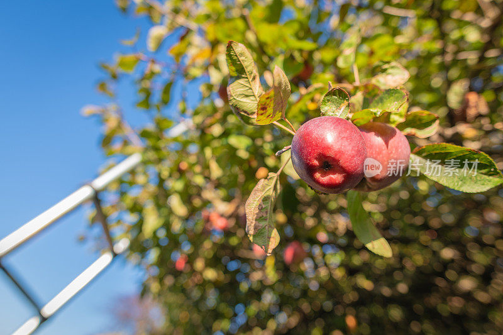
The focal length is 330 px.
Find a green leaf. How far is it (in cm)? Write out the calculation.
Location: (263, 214)
Opposite edges: (266, 252), (270, 173)
Size in the image = sqrt((270 - 266)^2 + (252 - 173)^2) = 79 px
True size ≈ 7.8 cm
Distance = focal length * true size / size in the image = 330 * 7.8 / 79 = 32.6 cm
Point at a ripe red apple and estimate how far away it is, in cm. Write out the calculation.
Location: (329, 154)
Opposite edges: (308, 120), (350, 188)
Size in the image = sqrt((350 - 308)^2 + (188 - 120)^2) = 80 px
True size ≈ 7.1 cm
Distance = focal length * true size / size in the image = 330 * 7.1 / 80 = 29.3 cm
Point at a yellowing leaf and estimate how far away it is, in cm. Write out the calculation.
Location: (274, 99)
Opposite edges: (265, 124), (284, 72)
Size in the image = sqrt((284 - 265)^2 + (124 - 72)^2) = 55 px
True size ≈ 5.0 cm
Distance = focal length * true size / size in the image = 330 * 5.0 / 55 = 30.0 cm
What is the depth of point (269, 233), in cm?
32.3
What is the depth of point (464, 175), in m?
0.333
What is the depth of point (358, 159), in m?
0.299
